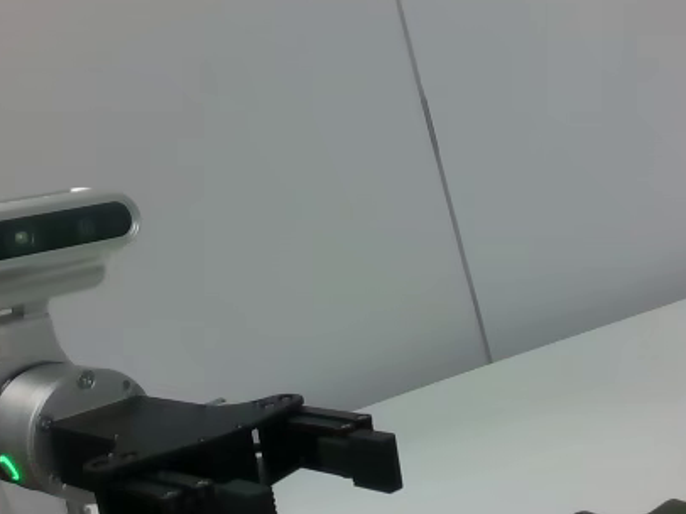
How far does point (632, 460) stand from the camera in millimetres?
606

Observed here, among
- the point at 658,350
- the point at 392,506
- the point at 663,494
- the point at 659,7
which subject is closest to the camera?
the point at 663,494

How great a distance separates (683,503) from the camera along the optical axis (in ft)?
1.662

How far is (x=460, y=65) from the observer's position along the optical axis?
92.9 cm

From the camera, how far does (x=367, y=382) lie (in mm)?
957

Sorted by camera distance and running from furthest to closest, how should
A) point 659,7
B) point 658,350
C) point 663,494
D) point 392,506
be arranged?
point 659,7 → point 658,350 → point 392,506 → point 663,494

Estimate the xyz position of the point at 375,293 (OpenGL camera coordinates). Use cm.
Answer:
(3.1, -3.4, -94.9)

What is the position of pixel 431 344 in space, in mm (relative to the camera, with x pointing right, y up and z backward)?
(84, -82, -965)

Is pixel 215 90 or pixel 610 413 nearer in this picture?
pixel 610 413

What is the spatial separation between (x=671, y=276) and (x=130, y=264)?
20.01 inches

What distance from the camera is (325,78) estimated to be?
91.3 centimetres

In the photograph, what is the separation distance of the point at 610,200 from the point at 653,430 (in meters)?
0.365

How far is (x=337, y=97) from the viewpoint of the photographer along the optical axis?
917 millimetres

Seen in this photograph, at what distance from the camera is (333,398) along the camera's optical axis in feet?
3.120

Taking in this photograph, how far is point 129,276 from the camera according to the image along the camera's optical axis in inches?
35.45

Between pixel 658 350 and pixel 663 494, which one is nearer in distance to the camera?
pixel 663 494

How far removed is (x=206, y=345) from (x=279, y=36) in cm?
28.1

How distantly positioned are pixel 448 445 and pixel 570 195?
330mm

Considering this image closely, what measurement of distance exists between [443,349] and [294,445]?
1.954ft

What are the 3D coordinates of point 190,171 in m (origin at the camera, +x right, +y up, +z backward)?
(-0.135, 0.075, -0.903)

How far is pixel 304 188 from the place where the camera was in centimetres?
92.3

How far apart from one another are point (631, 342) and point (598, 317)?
5.18 inches
